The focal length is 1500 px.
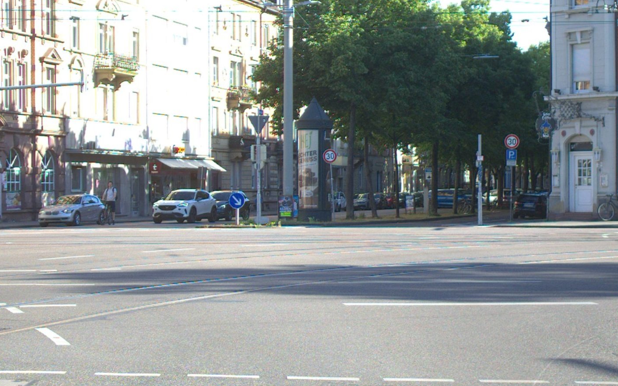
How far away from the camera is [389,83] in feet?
228

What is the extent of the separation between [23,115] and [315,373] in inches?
2427

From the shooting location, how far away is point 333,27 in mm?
67822

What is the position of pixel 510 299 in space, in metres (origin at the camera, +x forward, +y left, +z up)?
(18.03, -2.43, -1.27)

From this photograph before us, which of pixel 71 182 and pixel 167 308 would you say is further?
pixel 71 182

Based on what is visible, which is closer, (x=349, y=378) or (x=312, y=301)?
(x=349, y=378)

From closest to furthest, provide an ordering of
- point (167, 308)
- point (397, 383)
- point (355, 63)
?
point (397, 383) → point (167, 308) → point (355, 63)

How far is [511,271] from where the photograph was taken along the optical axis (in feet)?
73.9

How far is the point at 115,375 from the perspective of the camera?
1082 cm

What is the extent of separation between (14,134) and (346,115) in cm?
1606

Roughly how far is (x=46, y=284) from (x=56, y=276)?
180 centimetres

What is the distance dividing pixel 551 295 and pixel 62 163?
193 feet

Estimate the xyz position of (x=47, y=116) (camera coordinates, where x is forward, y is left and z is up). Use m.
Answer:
(73.42, 12.86, 3.71)

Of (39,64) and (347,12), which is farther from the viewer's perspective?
(39,64)

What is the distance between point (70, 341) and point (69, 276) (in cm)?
827

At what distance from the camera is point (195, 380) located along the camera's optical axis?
10.7m

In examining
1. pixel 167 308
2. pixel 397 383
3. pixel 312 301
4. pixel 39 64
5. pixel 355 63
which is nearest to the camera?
pixel 397 383

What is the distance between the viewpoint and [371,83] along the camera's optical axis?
225ft

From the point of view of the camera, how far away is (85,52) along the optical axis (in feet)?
254

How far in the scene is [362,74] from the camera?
67735 mm

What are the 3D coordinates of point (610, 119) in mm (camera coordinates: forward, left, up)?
(57998, -11650, 2832)

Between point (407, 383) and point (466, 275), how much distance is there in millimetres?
11149

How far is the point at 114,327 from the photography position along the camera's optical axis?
1428 cm
